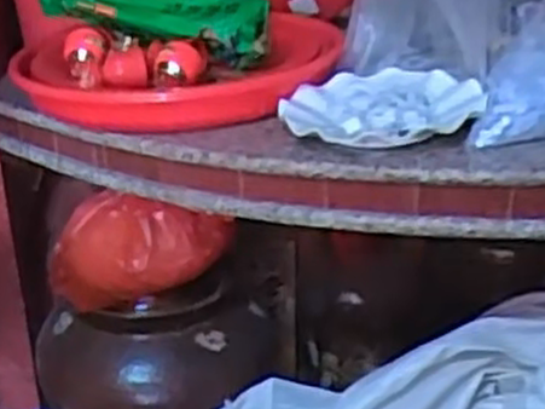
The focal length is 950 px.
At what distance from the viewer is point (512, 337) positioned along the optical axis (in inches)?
41.37

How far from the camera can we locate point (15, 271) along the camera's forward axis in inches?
47.91

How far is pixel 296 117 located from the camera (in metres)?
0.905

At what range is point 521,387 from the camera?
1.037 meters

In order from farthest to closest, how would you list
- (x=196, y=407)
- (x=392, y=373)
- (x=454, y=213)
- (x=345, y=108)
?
(x=196, y=407)
(x=392, y=373)
(x=345, y=108)
(x=454, y=213)

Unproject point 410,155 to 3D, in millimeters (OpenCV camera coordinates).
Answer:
(121, -43, 857)

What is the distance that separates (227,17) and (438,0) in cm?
22.2

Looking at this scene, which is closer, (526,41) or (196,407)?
(526,41)

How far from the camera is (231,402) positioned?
3.667ft

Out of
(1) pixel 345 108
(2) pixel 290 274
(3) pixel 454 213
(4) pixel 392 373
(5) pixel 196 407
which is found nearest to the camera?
(3) pixel 454 213

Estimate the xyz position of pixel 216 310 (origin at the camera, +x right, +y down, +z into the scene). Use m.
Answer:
(-0.066, 0.126, 1.130)

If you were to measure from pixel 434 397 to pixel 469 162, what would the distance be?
313 millimetres

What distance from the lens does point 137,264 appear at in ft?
3.497

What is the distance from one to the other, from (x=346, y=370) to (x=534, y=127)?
0.658 m

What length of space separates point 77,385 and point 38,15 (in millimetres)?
459

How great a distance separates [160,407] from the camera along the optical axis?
1.118 metres

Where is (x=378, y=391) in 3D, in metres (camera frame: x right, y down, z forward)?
(0.111, 0.196, 1.008)

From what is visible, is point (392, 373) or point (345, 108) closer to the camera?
point (345, 108)

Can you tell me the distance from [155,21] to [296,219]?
12.71 inches

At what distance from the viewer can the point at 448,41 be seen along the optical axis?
95.0 centimetres

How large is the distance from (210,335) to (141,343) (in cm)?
8.3

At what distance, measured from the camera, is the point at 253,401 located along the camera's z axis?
111.6cm

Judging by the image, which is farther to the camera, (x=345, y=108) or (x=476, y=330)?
(x=476, y=330)
